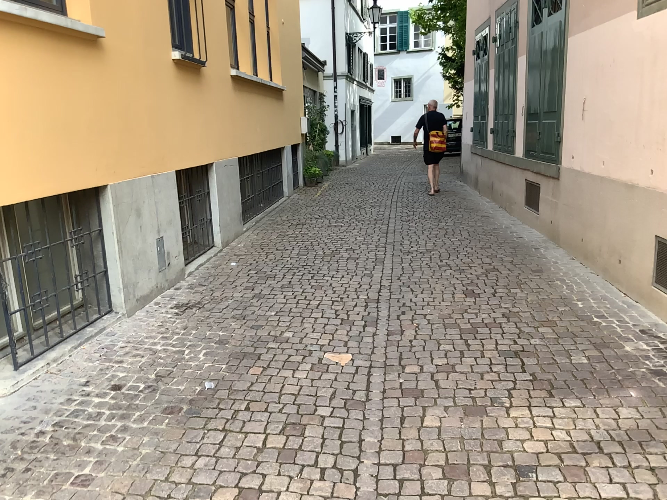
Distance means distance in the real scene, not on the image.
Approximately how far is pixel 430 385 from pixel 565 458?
0.89 metres

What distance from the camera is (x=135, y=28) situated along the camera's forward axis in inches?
172

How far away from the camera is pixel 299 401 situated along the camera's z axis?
3.05 metres

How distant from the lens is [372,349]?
371cm

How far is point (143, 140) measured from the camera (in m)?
4.54

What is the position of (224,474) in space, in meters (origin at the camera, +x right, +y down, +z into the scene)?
(-0.45, 0.98, 2.42)

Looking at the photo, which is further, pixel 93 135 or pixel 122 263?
pixel 122 263

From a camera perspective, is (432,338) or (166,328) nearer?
(432,338)

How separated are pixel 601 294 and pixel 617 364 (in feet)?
4.31

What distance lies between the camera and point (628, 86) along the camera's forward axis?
4.18 metres

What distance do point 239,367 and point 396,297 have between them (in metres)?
1.75

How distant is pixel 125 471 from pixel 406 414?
4.54 ft

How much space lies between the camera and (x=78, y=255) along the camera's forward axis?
395cm

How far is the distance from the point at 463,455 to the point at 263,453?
0.92 metres

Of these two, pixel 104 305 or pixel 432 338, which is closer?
pixel 432 338

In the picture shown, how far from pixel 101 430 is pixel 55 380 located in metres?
0.71

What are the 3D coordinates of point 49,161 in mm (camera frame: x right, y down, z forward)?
(-1706, -544, 3400)

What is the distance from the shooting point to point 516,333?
3799 millimetres

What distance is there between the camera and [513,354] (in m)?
3.49

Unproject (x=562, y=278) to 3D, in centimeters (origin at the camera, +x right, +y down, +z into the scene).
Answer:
(207, 25, 490)

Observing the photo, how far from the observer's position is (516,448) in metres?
2.52
